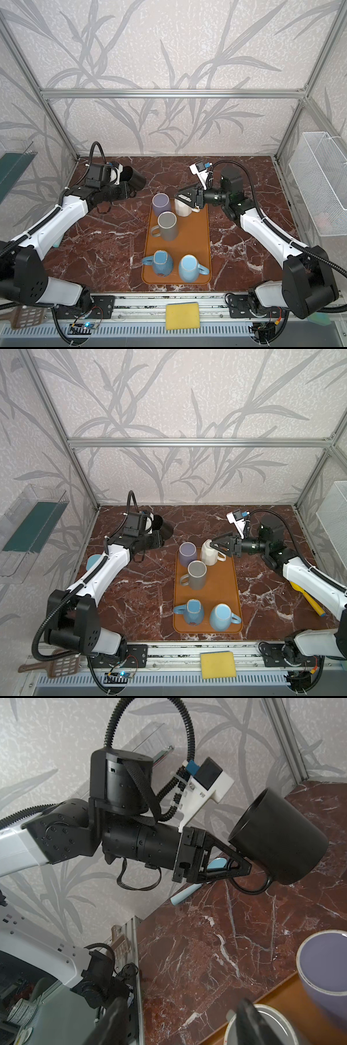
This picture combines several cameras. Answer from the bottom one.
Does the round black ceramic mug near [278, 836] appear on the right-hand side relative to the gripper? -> Yes
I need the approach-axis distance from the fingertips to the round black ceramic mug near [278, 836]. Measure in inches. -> 7.4 inches or so.
